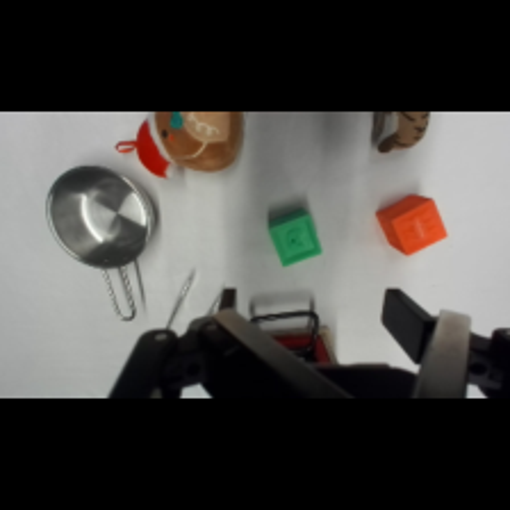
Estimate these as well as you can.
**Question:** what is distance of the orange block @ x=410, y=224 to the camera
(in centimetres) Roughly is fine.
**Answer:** Roughly 34 cm from the viewpoint.

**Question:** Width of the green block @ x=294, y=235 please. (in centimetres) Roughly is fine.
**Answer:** 5 cm or so.

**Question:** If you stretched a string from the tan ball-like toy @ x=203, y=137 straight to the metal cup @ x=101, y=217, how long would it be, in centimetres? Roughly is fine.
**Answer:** It's about 21 cm.

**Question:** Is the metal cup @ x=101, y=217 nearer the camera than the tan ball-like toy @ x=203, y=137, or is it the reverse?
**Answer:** Closer: the tan ball-like toy

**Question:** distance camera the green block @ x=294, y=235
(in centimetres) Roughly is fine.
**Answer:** The green block @ x=294, y=235 sits about 35 cm away.

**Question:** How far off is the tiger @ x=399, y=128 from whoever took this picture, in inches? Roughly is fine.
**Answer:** Around 12 in.

